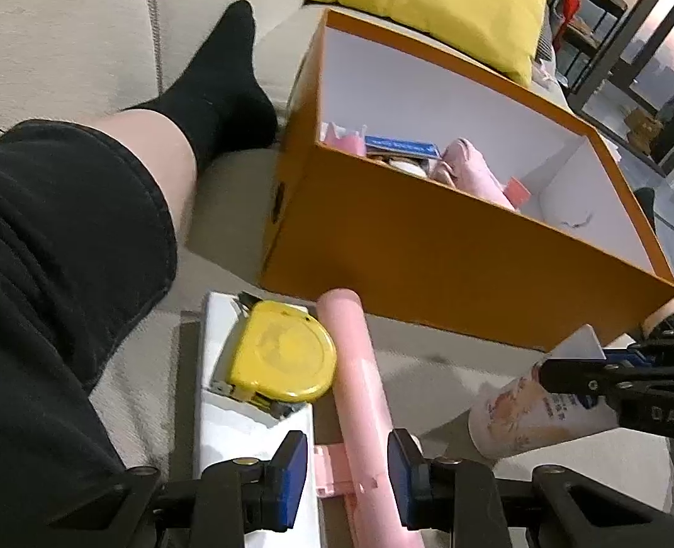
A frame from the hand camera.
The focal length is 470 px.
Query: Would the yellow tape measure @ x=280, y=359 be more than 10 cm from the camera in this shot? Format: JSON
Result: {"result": true}
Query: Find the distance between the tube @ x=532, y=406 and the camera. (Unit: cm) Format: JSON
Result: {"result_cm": 22.5}
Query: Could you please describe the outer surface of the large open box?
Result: It is a plain orange-brown colour with a small dark slot at one end.
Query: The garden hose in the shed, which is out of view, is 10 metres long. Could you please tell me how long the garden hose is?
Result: 10 metres
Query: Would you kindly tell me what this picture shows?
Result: Black gripper jaws are held over a pale sofa where a yellow tape measure, a pink stick-like object and a large open box sit near a person's leg.
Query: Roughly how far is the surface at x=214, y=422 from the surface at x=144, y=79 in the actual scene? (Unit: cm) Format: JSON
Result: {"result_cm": 28.2}
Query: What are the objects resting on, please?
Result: A light-coloured sofa
